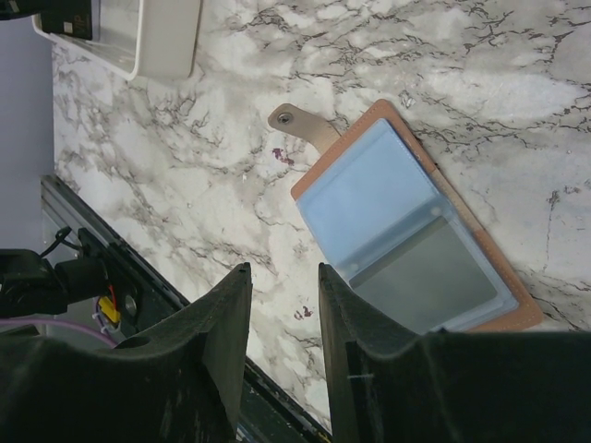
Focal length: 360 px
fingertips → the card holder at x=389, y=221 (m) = 0.108
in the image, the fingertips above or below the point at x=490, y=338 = above
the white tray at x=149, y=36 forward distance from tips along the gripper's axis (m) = 0.238
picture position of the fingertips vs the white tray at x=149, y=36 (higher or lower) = lower
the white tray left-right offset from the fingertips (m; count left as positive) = 0.120
